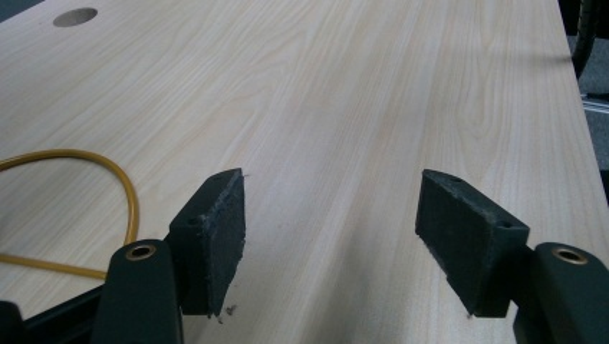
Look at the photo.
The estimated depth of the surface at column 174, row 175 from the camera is 0.21 metres.
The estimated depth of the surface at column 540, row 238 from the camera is 0.17 metres.
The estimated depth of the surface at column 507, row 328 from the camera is 0.14 metres.
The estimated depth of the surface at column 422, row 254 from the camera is 0.16 metres.
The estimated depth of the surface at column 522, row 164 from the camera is 0.20 metres.
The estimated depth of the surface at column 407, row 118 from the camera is 0.23 metres.
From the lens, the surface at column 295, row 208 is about 0.19 metres away.
